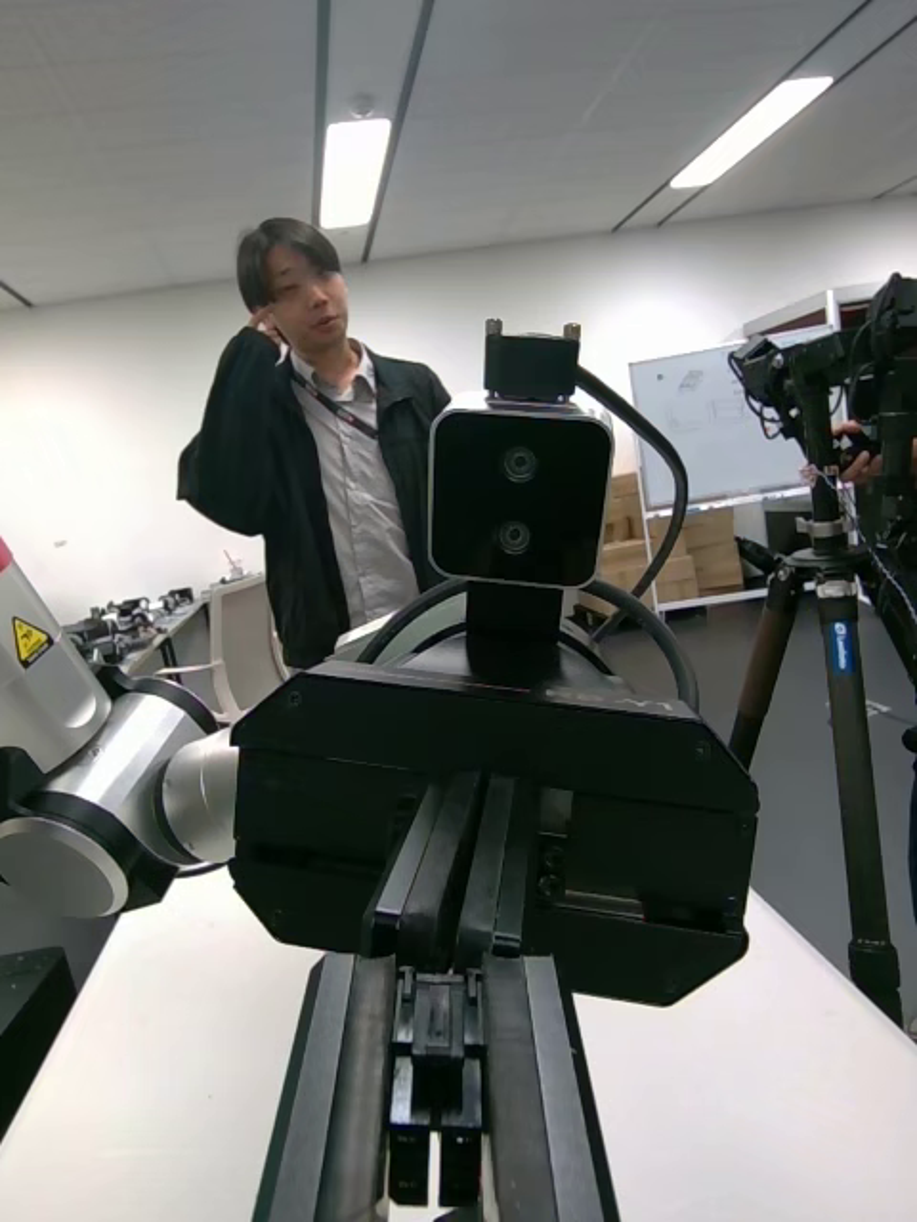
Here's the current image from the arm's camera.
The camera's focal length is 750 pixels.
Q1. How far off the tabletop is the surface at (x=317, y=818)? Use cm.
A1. 39.1

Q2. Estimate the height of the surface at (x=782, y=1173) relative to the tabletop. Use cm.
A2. 0.0

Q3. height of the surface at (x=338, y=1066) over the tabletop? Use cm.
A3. 40.1

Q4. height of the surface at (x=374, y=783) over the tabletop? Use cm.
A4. 39.8

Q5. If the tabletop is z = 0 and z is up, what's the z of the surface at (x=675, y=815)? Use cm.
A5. 38.4

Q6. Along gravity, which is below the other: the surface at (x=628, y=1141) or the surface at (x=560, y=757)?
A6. surface at (x=628, y=1141)

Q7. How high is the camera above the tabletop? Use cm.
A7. 46.0

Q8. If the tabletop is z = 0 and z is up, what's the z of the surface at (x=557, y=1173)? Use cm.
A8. 39.6

